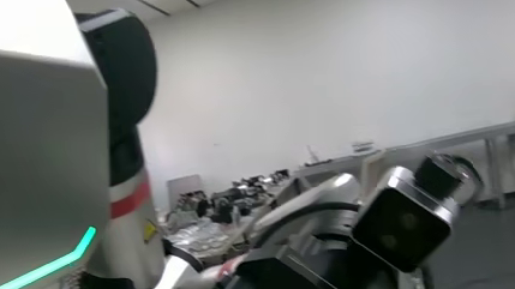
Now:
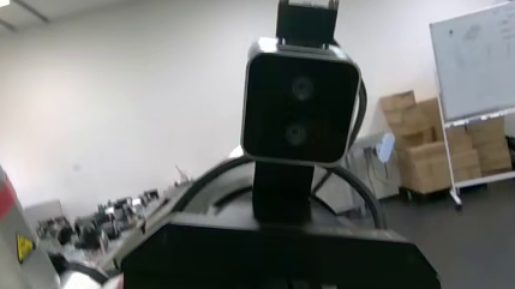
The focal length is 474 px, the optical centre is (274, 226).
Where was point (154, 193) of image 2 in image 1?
[284, 173]
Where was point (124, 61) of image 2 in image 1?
[264, 44]
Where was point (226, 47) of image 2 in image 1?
[365, 27]
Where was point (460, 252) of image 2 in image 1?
out of view
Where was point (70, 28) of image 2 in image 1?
[217, 13]
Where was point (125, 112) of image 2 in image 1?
[263, 93]
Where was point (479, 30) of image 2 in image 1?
out of view
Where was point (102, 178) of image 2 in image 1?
[238, 155]
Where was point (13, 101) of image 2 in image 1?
[165, 82]
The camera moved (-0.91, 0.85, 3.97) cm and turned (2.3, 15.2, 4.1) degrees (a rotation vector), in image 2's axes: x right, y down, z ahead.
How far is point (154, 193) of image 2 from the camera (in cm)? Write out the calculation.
In image 1: (284, 173)
Lens distortion: small
Corrected for the turn = (284, 173) rotated by (-2.3, -15.2, -4.1) degrees = (153, 195)
Shift in y = 195 - 193 = 2 px, too small to triangulate
Depth ≈ 473.4 cm
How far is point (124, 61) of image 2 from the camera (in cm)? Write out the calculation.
In image 1: (264, 44)
Lens distortion: small
Corrected for the turn = (264, 44) rotated by (-2.3, -15.2, -4.1) degrees = (123, 64)
Shift in y = 64 - 61 = 3 px, too small to triangulate
Depth ≈ 478.6 cm
